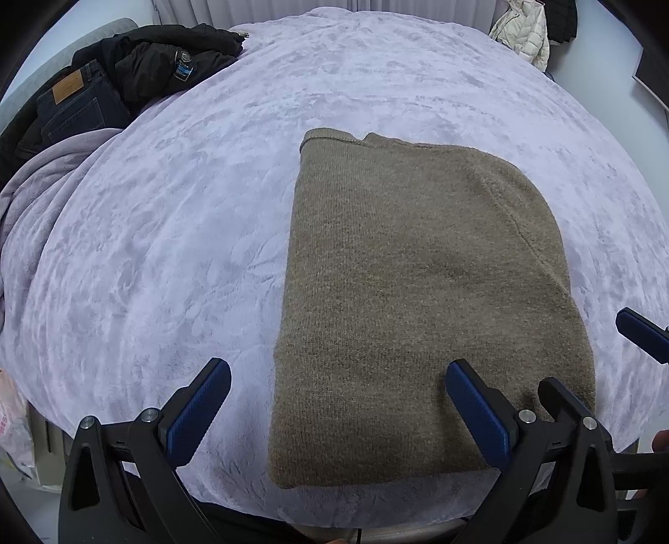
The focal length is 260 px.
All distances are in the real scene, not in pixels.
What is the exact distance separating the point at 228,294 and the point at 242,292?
0.039 feet

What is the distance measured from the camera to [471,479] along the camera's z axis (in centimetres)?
11.8

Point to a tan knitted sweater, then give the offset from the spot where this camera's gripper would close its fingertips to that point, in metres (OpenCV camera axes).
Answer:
(418, 293), offset (0.044, -0.030, 0.001)

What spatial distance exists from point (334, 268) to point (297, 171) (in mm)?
150

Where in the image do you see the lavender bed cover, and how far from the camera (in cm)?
[188,250], 20.2 cm

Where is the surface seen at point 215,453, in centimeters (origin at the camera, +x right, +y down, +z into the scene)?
(-8.2, 11.4, 13.4)

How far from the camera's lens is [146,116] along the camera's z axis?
373 millimetres

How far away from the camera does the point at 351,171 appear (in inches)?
7.32

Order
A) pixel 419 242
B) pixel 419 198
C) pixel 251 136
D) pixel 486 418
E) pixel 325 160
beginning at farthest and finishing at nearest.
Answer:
pixel 251 136
pixel 325 160
pixel 419 198
pixel 419 242
pixel 486 418

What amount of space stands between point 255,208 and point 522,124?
0.42 metres

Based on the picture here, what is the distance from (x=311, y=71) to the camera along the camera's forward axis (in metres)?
0.34

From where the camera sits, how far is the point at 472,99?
29.4 centimetres

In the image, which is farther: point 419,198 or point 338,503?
point 419,198

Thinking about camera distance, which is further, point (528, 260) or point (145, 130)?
point (145, 130)

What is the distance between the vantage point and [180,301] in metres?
0.18

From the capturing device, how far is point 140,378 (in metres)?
0.15

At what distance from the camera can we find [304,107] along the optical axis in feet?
0.97

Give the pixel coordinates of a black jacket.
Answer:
(126,83)

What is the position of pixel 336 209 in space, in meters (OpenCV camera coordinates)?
(0.000, -0.048, 0.158)

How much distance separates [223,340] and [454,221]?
0.579 ft
